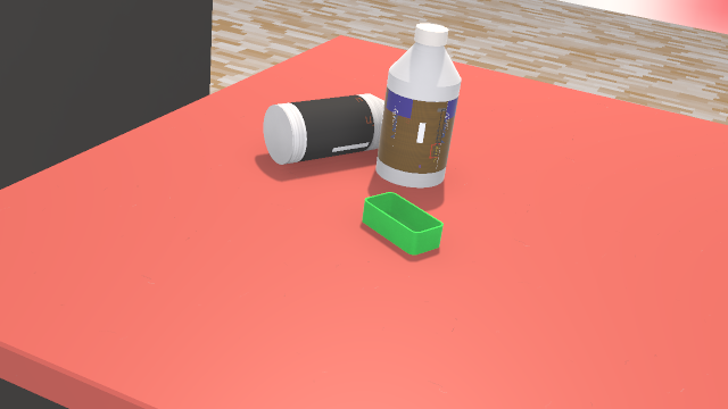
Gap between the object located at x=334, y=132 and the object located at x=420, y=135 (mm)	5 millimetres
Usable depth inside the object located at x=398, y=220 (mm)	19 millimetres
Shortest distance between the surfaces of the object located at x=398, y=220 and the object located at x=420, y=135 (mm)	61 millimetres
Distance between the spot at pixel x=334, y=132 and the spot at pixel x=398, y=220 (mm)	126 millimetres
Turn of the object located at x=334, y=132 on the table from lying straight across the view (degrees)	35°
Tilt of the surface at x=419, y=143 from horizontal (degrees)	90°
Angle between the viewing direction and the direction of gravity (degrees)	64°
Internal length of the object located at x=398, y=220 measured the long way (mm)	66 millimetres
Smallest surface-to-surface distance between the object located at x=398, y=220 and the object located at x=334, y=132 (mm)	101 millimetres
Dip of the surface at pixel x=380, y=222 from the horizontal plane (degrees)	90°
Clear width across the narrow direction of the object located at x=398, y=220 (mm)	31 millimetres
